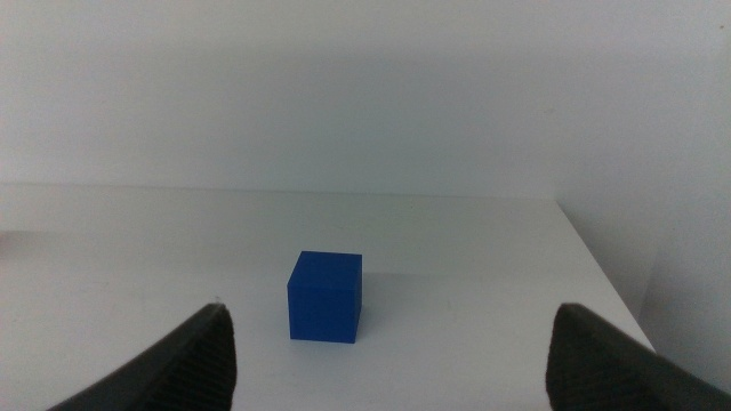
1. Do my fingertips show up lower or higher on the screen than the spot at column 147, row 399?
higher
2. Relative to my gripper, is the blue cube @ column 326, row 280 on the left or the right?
left
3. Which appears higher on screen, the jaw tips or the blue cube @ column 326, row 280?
the blue cube @ column 326, row 280
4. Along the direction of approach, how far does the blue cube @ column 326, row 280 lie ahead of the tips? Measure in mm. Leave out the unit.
238
